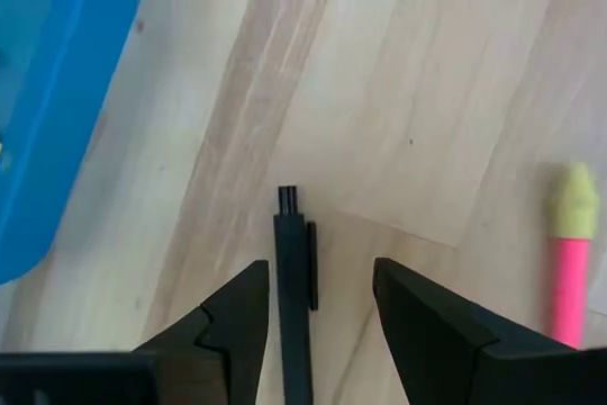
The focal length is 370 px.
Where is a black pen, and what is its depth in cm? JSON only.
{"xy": [291, 280], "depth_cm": 11.7}
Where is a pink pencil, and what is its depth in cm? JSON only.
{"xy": [569, 264], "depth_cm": 11.5}
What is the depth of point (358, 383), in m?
0.121
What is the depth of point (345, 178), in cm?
11.8
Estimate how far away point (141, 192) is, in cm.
12.0
